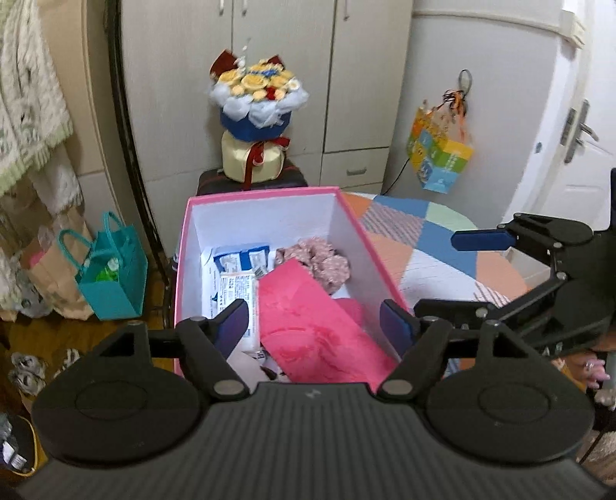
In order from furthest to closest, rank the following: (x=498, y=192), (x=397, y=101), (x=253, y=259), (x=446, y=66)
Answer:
1. (x=397, y=101)
2. (x=446, y=66)
3. (x=498, y=192)
4. (x=253, y=259)

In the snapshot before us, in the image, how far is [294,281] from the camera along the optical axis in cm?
31.4

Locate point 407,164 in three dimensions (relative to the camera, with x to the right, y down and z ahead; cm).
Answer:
(42.8, -32.2, 119.3)

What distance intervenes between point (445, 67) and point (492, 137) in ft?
1.11

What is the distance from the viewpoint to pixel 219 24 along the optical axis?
668 millimetres

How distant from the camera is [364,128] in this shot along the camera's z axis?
3.686 ft

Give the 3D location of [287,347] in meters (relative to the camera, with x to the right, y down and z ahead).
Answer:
(-0.023, 0.110, 0.271)

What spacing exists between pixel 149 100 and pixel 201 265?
0.68 meters

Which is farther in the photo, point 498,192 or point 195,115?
point 195,115

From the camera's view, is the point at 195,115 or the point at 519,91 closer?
the point at 519,91

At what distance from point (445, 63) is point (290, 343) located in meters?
1.05

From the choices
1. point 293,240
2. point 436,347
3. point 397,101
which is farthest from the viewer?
point 397,101

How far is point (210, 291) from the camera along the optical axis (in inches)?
14.38

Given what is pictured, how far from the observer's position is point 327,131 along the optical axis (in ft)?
3.51

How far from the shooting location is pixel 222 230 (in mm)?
389

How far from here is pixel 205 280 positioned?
1.235ft

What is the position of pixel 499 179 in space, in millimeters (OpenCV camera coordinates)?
(573, -175, 727)

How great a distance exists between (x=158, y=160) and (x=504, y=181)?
1.12 m

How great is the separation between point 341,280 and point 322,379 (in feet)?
0.46

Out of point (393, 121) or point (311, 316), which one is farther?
point (393, 121)

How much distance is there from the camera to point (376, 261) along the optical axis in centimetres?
30.1

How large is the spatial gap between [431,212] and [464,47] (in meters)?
0.66

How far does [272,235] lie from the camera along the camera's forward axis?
41.8 cm
